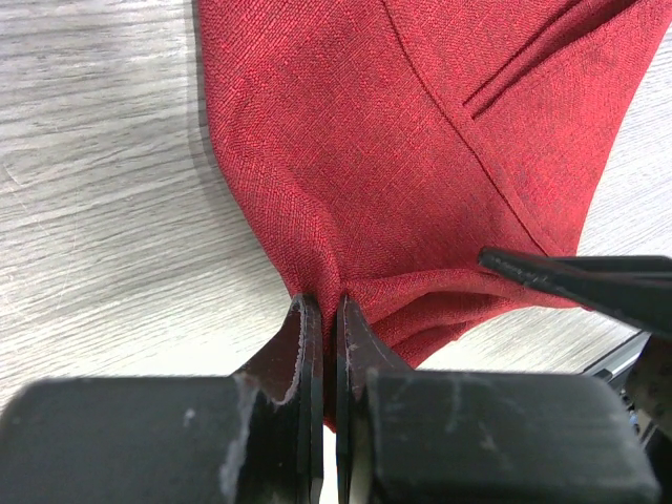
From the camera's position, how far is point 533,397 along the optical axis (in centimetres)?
3.3

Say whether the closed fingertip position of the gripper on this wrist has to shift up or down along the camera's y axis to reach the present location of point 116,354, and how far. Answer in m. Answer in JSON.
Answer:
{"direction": "down", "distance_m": 0.018}

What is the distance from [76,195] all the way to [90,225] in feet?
0.033

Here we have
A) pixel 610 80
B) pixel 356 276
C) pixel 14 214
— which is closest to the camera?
pixel 14 214

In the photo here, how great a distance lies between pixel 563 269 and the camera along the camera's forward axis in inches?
5.83

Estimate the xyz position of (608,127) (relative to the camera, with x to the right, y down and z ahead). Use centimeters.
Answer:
(15.7, -7.3, 23.6)

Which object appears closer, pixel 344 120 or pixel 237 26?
pixel 237 26

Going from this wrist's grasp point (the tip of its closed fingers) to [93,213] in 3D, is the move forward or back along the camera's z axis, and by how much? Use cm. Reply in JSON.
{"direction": "back", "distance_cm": 2.2}

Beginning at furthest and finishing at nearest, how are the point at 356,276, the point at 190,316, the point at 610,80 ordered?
the point at 610,80 > the point at 356,276 > the point at 190,316

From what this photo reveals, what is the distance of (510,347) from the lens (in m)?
0.298

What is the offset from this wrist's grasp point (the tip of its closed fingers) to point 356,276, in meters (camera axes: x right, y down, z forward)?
(0.012, -0.008, 0.037)

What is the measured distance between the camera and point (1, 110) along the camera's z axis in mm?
107

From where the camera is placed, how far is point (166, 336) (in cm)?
15.6

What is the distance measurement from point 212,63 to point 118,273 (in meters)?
0.075

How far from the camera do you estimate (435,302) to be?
0.200 meters

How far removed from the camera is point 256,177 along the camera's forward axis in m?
0.141

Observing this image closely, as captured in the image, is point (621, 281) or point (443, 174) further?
point (443, 174)

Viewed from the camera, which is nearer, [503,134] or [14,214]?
[14,214]

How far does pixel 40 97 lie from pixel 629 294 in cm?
18.4

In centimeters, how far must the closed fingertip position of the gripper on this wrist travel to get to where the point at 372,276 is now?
4.6

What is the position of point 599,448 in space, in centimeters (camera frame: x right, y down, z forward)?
(2.0, 1.5, 3.1)

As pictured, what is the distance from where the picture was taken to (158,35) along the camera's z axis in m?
0.118

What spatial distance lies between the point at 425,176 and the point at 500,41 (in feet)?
0.221

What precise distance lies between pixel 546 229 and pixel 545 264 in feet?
0.327

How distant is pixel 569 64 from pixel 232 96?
0.554 ft

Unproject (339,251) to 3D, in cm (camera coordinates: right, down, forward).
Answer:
(0.1, -0.1, 18.0)

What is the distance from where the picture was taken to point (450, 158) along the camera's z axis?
0.623 feet
